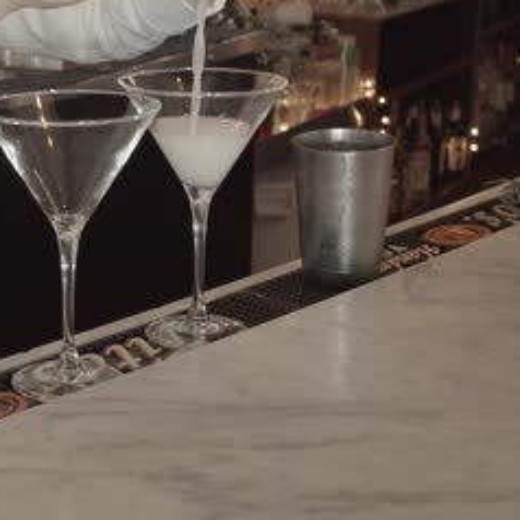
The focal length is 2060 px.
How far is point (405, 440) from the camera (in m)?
1.37
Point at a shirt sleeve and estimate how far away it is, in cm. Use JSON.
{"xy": [105, 22], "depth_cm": 176.6}
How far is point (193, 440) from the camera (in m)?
1.38
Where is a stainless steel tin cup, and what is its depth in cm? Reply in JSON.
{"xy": [344, 204], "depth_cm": 162.8}
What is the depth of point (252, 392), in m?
1.44
